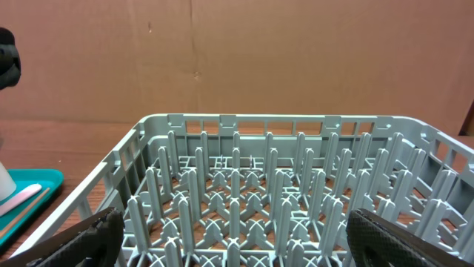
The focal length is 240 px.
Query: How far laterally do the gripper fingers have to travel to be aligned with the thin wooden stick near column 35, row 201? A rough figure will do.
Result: 12 inches to the left
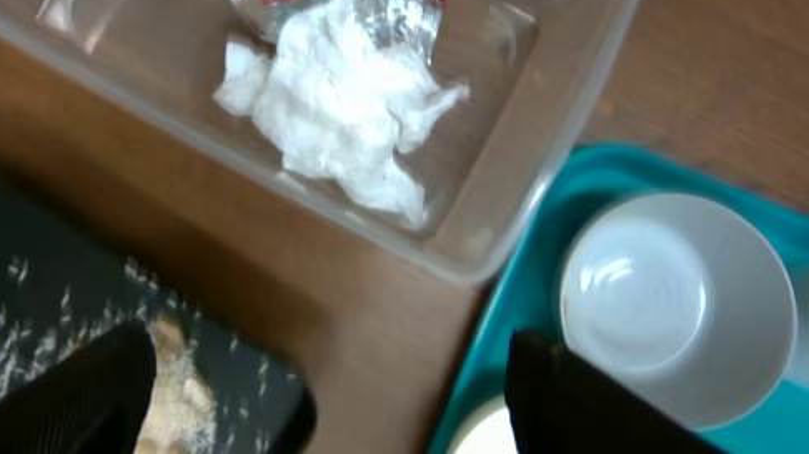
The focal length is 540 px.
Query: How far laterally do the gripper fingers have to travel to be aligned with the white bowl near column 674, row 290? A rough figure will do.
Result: 8 inches to the right
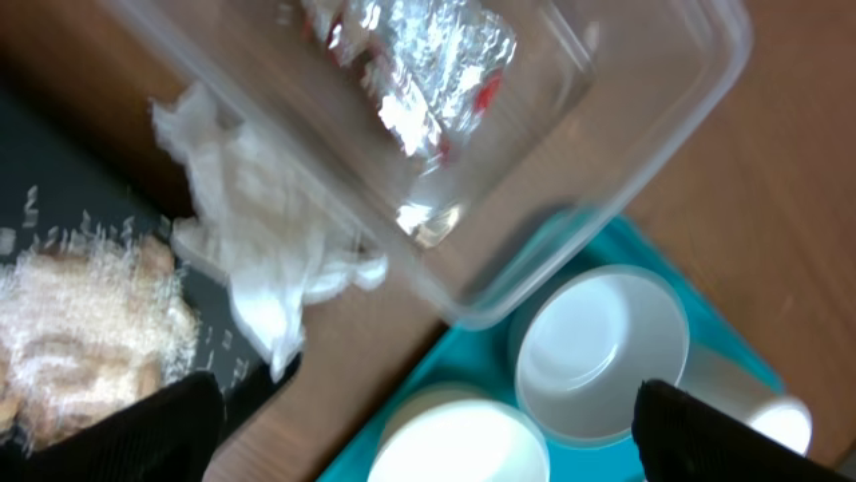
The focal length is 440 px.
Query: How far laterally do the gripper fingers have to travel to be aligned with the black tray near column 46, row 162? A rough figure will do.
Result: 8 inches to the left
